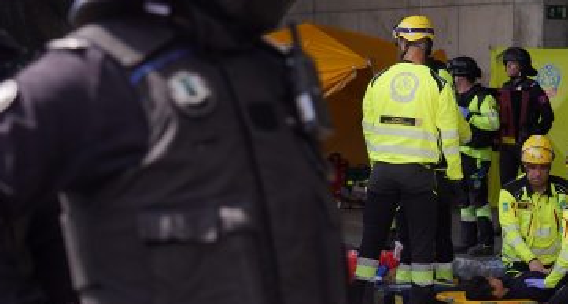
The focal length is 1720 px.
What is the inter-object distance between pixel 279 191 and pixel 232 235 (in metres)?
0.13

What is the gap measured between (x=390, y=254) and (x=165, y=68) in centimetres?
867

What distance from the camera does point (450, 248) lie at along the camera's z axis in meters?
11.8

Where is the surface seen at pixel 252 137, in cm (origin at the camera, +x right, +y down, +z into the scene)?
(-5, -2, 299)

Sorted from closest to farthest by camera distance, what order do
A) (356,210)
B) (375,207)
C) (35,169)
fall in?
(35,169) → (375,207) → (356,210)

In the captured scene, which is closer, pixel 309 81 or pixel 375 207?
pixel 309 81

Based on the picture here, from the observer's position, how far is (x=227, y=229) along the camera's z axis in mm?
2917

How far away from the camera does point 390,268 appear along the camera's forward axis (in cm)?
1141

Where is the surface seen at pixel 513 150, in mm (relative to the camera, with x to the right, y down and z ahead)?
(2138, -14, 15969)

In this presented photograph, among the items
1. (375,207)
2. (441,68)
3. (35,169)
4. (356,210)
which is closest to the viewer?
(35,169)

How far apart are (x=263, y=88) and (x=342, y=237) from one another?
32 centimetres

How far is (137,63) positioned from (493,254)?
12.3 metres

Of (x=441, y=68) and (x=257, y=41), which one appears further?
(x=441, y=68)

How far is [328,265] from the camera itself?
10.0ft

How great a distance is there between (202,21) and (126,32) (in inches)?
5.3

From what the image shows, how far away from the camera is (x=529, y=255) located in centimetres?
1080

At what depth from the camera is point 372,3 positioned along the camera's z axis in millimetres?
23103

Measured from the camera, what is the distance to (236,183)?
2.95 m

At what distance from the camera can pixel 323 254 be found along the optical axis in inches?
120

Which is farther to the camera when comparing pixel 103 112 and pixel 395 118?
pixel 395 118

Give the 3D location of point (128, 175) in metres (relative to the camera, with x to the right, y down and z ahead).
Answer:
(-0.26, 0.04, 2.91)

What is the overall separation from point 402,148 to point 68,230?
741 centimetres

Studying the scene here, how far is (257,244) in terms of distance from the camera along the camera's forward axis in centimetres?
295
